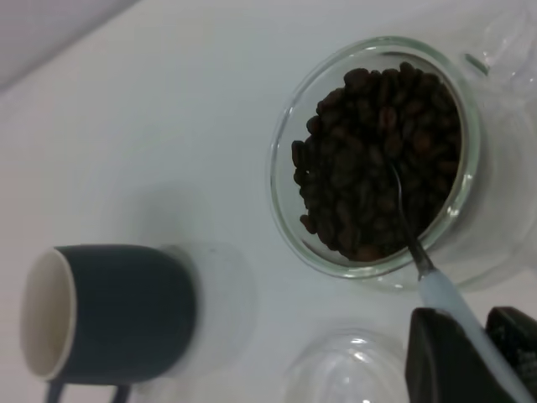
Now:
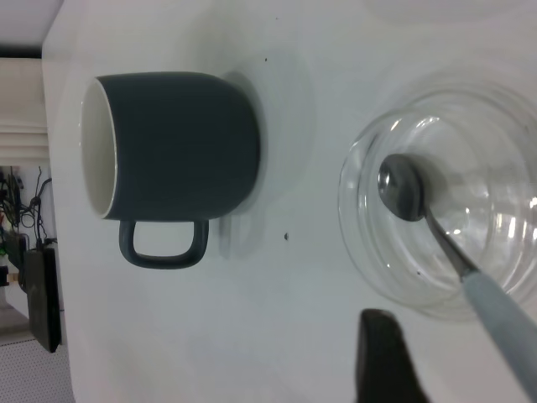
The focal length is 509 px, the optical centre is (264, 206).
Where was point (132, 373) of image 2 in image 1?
out of view
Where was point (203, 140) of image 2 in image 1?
[146, 316]
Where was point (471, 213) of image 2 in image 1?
out of view
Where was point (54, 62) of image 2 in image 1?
out of view
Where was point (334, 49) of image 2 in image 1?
[273, 265]
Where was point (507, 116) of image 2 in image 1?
[403, 368]
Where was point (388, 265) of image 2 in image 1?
out of view
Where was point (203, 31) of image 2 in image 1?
[149, 200]
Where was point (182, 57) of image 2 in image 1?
[121, 213]
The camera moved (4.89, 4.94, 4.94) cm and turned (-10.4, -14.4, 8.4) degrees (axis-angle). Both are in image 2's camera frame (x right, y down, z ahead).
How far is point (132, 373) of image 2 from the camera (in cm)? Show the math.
In image 1: out of view, so can't triangulate
Depth ~ 55.5 cm
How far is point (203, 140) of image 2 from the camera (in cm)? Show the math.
In image 1: (146, 316)
Lens distortion: small
Corrected for the turn = (146, 316) rotated by (10.4, 14.4, -8.4) degrees = (287, 226)
Shift in y = 226 - 140 = 86 px
Pixels from centre = 226 - 206 = 20 px
Depth = (focal length * move down - pixels from centre * move ahead) / shift = (509 * 4.94 - 20 * 4.94) / 86 = (2514.46 - 98.8) / 86 = 2415.66 / 86 = 28.1 cm
